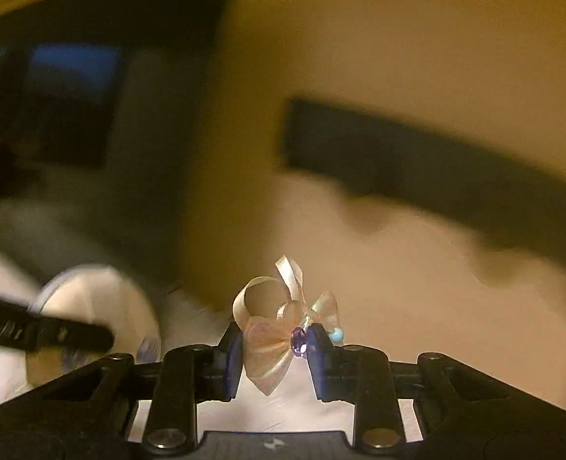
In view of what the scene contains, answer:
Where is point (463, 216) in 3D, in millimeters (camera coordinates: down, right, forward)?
(-15, 182, 334)

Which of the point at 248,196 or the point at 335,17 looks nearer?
the point at 335,17

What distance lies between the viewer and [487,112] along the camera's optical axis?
30.2 cm

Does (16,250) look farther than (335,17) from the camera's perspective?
Yes

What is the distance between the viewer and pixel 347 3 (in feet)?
1.128

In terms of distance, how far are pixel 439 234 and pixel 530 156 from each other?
0.128m

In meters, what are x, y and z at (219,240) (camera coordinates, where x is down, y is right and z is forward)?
(0.014, -0.082, 0.467)

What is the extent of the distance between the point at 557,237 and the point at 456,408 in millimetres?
326

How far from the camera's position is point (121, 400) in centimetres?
6.9

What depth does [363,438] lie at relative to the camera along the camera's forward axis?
56mm

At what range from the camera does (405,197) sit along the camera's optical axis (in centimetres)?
35.9

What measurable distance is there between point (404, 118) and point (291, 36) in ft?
0.527

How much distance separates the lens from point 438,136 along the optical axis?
0.327 m

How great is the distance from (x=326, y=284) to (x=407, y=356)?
0.426ft

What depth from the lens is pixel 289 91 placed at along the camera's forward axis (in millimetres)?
392

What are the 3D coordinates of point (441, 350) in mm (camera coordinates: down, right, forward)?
(134, 180, 369)

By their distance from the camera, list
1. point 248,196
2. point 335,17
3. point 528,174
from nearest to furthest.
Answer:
point 528,174, point 335,17, point 248,196

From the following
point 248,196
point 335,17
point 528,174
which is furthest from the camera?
point 248,196

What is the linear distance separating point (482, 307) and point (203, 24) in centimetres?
43.2

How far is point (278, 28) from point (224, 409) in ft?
1.445

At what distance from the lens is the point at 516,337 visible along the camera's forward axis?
327 millimetres

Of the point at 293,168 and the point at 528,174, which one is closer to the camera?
the point at 528,174

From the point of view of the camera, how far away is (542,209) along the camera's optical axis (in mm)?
284
